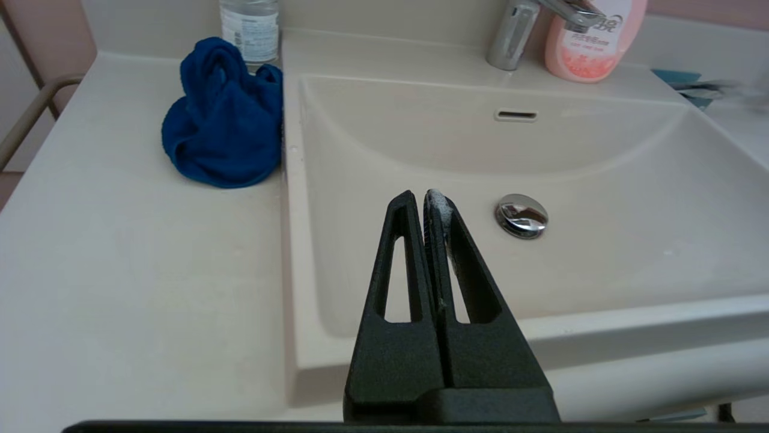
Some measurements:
Suppose a camera move to centre the chrome drain plug is too large. Which side of centre will the chrome drain plug end up on, right or left?
Left.
If this photo were rotated 180 degrees, would the sink basin at (601, 198) end up left of centre?
Yes.
